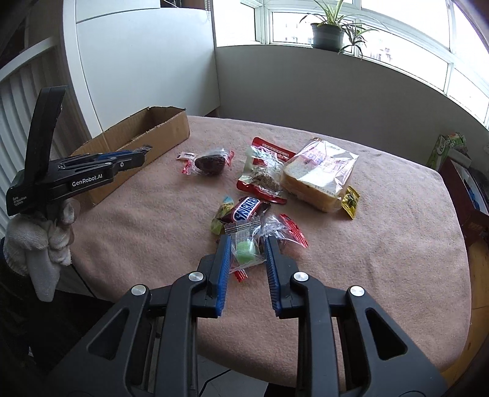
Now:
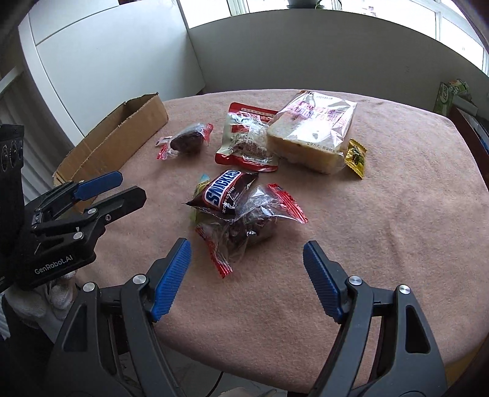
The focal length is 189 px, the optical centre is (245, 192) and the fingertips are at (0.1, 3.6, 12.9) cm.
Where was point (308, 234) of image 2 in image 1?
[306, 256]
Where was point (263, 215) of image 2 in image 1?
[277, 237]
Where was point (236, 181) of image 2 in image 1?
[257, 208]
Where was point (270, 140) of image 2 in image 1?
[285, 178]
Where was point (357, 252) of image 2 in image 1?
[342, 274]
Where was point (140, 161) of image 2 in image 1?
[160, 169]
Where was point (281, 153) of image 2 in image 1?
[292, 190]
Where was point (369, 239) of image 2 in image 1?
[352, 265]
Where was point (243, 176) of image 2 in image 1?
[261, 204]
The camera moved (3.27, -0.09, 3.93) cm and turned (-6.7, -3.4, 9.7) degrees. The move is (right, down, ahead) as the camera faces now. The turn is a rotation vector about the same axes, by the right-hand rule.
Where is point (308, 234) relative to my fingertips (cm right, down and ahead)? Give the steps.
In image 1: (306, 256)
Lens distortion: too large to triangulate
Depth by eye: about 14.5 cm
Right of the camera: about 5.1 cm
Down from the camera: about 3.4 cm
From the fingertips = (right, down, depth) - fingertips = (5.1, 3.4, 14.5) - (0.1, 3.6, 12.9) = (5.0, -0.2, 1.6) cm
If I closed now, would that point be between the fingertips? no
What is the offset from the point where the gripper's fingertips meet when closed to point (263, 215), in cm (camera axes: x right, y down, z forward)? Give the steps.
In image 1: (277, 237)
Lens distortion: small
With the camera's turn undone = (277, 237) rotated by (6.7, 3.4, -9.7) degrees = (293, 208)
Parallax in x = 293 - 263 = 30 px
Pixels from centre = 293 - 245 = 48 px
Depth = (focal length * move right - pixels from centre * move ahead) / parallax = (189 * 3.27 - 48 * 3.93) / 30 = (618.03 - 188.64) / 30 = 429.39 / 30 = 14.3 cm
Right of the camera = (x - centre x) * depth / focal length = (263 - 245) * 14.3 / 189 = 1.4 cm
Down from the camera = (y - centre y) * depth / focal length = (215 - 192) * 14.3 / 189 = 1.7 cm
From the fingertips = (right, down, depth) - fingertips = (1.4, 1.7, 14.3) - (0.1, 3.6, 12.9) = (1.3, -1.9, 1.4) cm
If I closed now, would that point be between the fingertips? no
